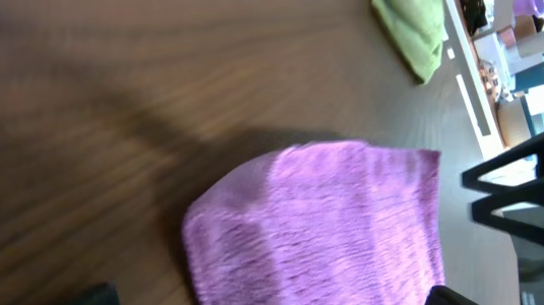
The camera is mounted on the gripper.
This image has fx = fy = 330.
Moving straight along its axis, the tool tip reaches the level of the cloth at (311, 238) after 0.08 metres.
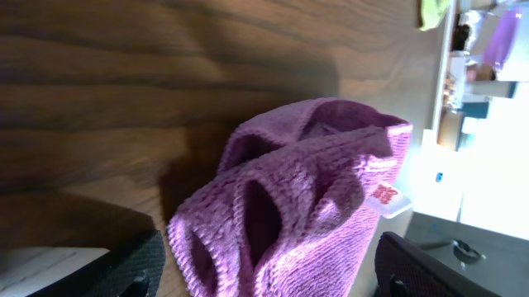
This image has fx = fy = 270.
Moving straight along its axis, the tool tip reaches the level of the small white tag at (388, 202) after 0.02 metres.
